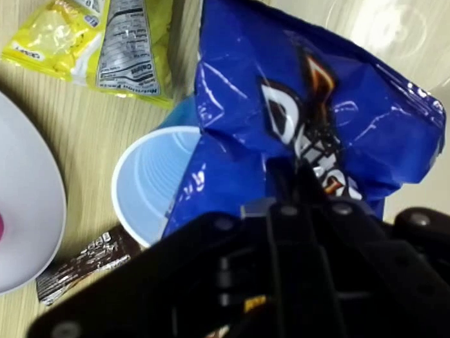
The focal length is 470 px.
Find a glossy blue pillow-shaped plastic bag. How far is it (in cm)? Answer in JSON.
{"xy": [303, 99], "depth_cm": 15.5}
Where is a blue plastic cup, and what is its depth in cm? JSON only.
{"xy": [151, 165], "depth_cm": 32.8}
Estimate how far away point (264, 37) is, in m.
0.155
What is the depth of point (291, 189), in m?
0.144
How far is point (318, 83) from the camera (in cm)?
15.5
